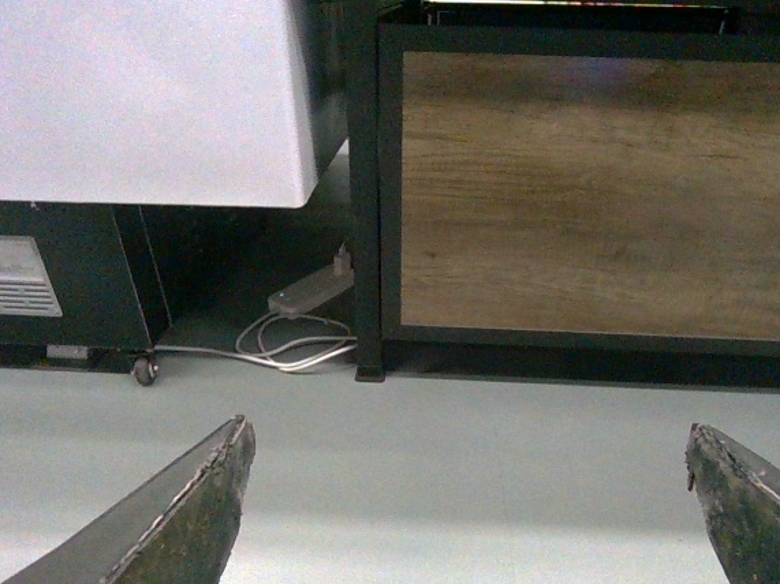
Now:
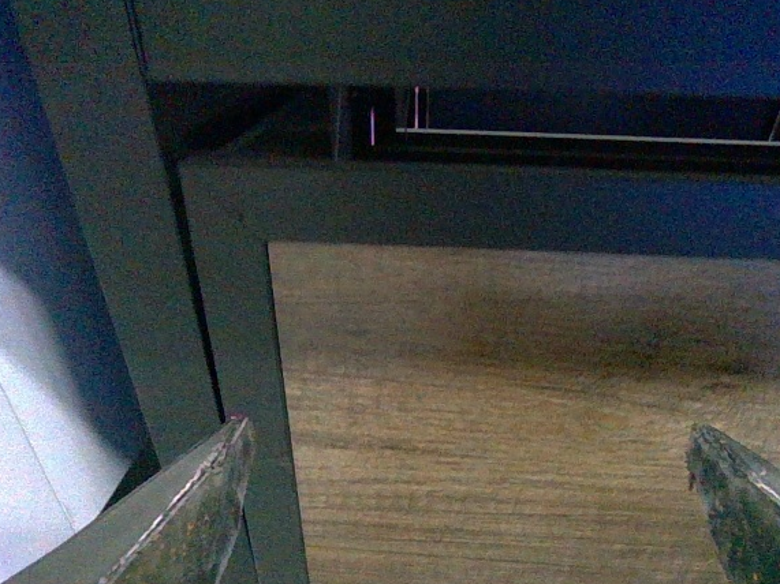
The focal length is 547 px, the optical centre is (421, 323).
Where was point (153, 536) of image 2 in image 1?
on the gripper
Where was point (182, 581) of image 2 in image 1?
on the gripper
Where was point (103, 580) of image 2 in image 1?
on the gripper
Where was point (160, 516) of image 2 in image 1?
on the gripper
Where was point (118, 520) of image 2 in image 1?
on the gripper
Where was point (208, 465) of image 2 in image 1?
on the gripper
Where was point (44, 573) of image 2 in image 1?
on the gripper
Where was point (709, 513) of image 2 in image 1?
on the gripper
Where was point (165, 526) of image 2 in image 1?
on the gripper
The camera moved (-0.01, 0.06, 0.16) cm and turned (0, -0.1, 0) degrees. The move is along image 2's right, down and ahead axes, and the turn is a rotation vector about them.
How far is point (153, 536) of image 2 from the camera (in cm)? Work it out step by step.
Match in image 1: it moves with the camera, so can't triangulate
Depth ≈ 6.8 cm
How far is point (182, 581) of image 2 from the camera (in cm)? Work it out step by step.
Match in image 1: it moves with the camera, so can't triangulate
Depth ≈ 7.6 cm
